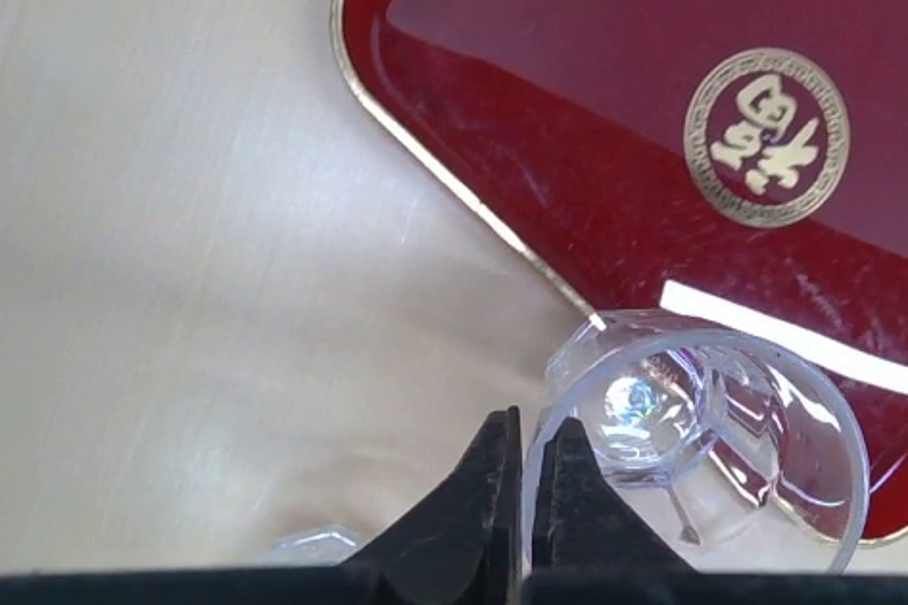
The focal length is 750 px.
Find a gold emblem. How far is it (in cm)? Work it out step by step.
Pixel: (768, 143)
Edge pixels: (706, 198), (827, 77)
Size in the image = sqrt((827 - 706)**2 + (198 - 77)**2) = 171 px
Actual size ~ 5.5 cm
Distance = focal length * actual size / size in the image = 750 * 5.5 / 171 = 24.1 cm
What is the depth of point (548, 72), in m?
0.223
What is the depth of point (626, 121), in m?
0.229
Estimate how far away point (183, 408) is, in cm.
21.5
